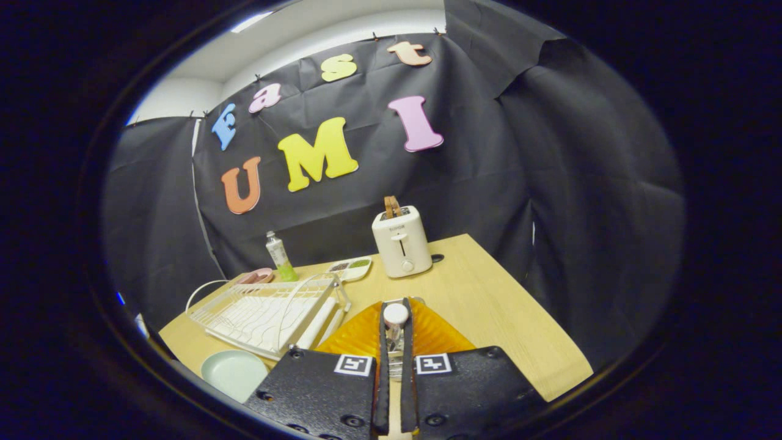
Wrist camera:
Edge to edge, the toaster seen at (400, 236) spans 114 millimeters.
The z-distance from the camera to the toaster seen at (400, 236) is 441 millimeters.
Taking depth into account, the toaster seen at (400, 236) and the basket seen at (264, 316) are 404 millimeters apart.
